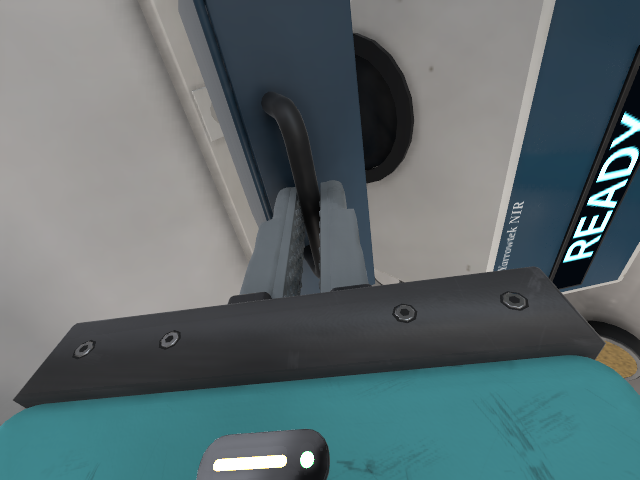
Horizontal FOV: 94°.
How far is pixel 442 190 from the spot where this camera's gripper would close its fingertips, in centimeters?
13.5

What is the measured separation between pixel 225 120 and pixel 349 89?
8.4cm

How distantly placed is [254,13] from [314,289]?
157 millimetres

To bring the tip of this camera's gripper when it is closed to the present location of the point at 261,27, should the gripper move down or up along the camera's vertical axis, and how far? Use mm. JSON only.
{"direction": "up", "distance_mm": 68}

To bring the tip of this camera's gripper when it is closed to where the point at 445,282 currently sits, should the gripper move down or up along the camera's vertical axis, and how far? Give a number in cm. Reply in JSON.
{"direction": "down", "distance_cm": 2.9}

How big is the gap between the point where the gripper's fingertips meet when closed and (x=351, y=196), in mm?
39

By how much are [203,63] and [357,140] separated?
0.11m

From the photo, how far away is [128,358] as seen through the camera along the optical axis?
0.06 metres

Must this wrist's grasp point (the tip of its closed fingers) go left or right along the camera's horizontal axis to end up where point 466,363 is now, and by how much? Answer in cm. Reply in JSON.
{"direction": "right", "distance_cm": 2.9}

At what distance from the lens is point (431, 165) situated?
0.23 m

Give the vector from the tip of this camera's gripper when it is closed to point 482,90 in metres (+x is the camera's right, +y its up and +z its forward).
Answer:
(0.104, 0.072, 0.031)

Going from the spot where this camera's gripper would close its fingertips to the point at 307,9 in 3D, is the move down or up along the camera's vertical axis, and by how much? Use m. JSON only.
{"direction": "up", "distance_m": 0.078}

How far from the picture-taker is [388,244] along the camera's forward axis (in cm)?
31.7

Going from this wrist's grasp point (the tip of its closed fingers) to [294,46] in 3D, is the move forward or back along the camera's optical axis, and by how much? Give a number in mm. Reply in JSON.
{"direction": "back", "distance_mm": 21}

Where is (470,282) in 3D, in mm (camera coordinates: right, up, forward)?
(32, -9, 62)

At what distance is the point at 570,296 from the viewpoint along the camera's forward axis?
36.6cm

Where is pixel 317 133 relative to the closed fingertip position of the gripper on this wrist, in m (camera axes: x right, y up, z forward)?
(0.002, 0.036, 0.003)

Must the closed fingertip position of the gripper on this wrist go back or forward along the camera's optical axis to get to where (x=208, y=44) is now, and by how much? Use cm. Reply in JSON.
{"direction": "back", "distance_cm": 3.2}

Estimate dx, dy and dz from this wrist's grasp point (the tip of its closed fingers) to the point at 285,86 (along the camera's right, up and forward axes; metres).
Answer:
(-0.012, 0.051, -0.014)

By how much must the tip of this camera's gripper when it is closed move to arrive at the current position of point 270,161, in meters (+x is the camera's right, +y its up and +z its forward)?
(-0.022, 0.021, 0.001)
